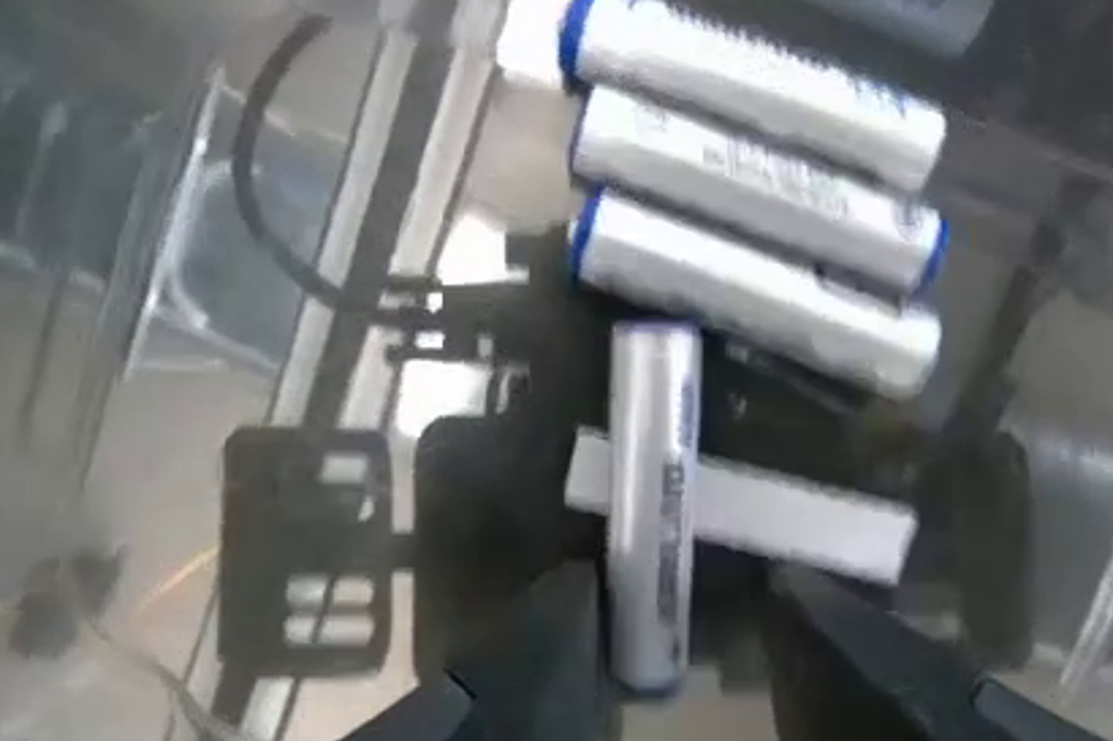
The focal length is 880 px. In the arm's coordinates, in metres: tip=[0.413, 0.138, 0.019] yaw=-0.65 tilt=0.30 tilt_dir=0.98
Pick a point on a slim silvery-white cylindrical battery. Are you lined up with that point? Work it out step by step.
Slim silvery-white cylindrical battery: at (652, 503)
Spot straight below the gripper: (683, 610)
Offset right in the picture ≈ -0.004 m
Offset up in the picture ≈ 0.014 m
Picture right, in the arm's axes = (cos(yaw), sin(yaw)) = (cos(-0.65), sin(-0.65)) = (0.796, -0.605)
Picture up, in the arm's axes = (-sin(yaw), cos(yaw)) = (0.605, 0.796)
Move = offset right × picture right + offset up × picture up = -0.004 × (0.796, -0.605) + 0.014 × (0.605, 0.796) = (0.005, 0.014) m
New position = tip + move = (0.413, 0.138) + (0.005, 0.014) = (0.418, 0.152) m
Length of the move = √(0.005² + 0.014²) = 0.015 m
Lined up (within 0.02 m)? 0.015 < 0.02, so yes
